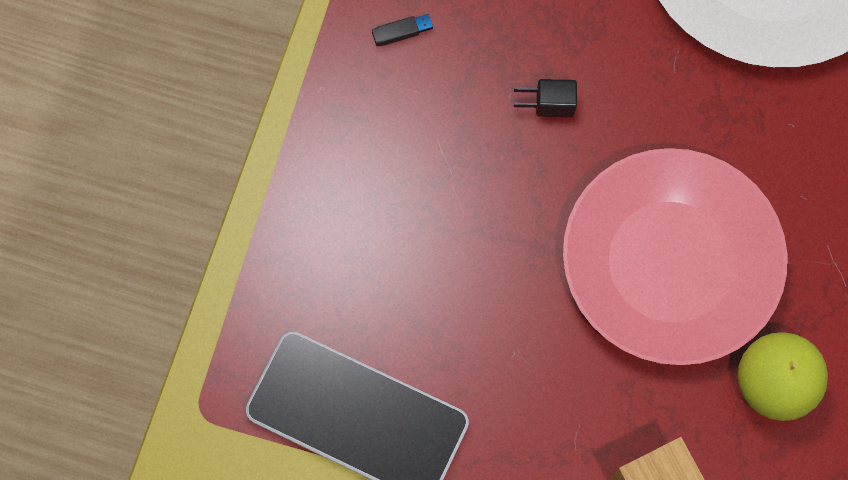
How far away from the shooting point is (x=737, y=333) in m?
1.239

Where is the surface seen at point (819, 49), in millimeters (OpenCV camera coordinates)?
(312, -150, 1304)

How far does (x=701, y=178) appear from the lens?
4.188ft

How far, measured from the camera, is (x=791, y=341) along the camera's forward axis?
1202mm

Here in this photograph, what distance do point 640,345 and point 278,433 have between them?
277 mm

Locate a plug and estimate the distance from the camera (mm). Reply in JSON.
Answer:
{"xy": [552, 98], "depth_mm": 1280}

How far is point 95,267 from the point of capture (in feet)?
6.335

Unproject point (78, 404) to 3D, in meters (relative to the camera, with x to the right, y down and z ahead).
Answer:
(-0.394, 0.188, 1.887)

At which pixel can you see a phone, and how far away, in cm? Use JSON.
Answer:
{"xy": [355, 413], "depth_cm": 123.1}

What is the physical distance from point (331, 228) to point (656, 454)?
307 millimetres

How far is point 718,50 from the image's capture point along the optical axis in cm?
130.0

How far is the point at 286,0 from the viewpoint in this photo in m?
2.025

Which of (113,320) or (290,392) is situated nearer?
(290,392)

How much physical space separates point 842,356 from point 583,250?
212mm

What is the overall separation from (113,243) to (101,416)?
0.205 meters

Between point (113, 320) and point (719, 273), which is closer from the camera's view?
point (719, 273)

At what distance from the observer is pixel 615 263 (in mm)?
1268

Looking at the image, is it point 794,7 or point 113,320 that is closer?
point 794,7

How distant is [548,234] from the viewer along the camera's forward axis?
1278 mm
